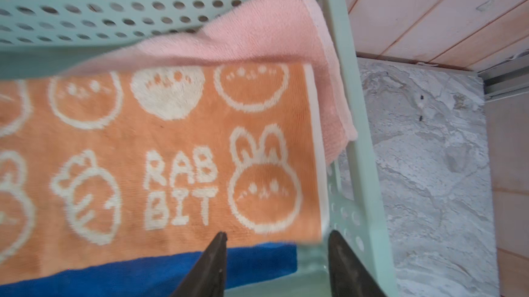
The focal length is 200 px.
Which side of the royal blue towel @ [126, 276] do I nudge, right or left, so it ends up closer to the middle of the image?
Answer: left
To approach the royal blue towel @ [126, 276], should a gripper at the image's centre head right or left in the picture?
Answer: left
